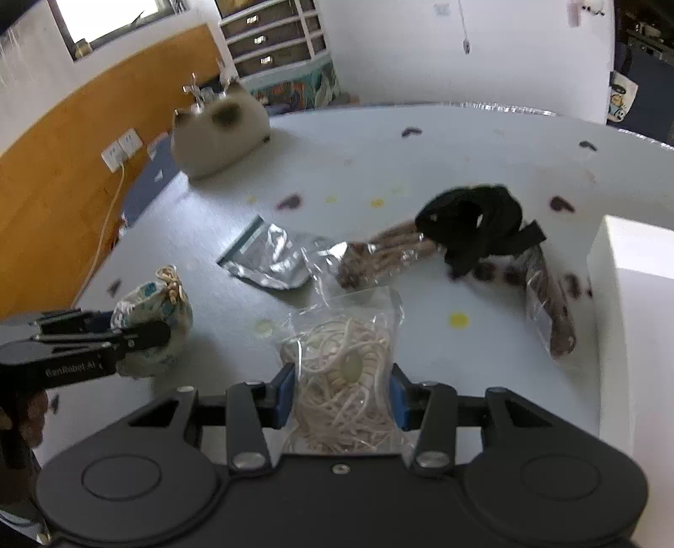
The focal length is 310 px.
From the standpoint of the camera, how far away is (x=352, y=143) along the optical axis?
15.68 inches

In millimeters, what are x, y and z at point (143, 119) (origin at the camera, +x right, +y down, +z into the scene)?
(-761, -656, 872)

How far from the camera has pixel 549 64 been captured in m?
0.742

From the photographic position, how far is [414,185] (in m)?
0.310

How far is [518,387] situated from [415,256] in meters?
0.129

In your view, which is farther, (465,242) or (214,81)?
(214,81)

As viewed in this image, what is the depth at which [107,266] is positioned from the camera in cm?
39.0

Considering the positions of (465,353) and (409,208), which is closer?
(465,353)

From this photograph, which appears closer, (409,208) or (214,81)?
(409,208)

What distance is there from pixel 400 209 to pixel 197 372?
236 millimetres

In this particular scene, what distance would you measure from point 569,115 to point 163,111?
1637 mm

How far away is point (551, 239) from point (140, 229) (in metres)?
0.546

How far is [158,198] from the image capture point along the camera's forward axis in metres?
0.471

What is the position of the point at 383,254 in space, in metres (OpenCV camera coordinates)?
(0.031, -0.030, 0.244)

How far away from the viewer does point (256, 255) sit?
29.3 cm

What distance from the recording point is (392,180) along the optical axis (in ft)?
1.064

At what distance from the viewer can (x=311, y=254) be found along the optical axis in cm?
27.3

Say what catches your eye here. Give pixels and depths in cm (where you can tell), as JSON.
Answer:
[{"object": "white box", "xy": [632, 269]}, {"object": "silver foil packet", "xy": [269, 261], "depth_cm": 28.4}]
